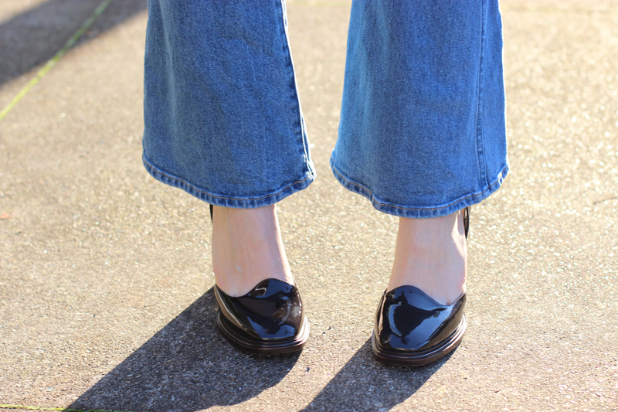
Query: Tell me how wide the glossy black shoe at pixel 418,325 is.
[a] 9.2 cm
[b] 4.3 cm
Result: [a]
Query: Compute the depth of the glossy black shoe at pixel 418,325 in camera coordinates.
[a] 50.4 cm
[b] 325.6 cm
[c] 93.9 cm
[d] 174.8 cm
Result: [c]
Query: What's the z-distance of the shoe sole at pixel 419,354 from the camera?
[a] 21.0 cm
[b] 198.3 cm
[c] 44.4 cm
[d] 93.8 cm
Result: [d]
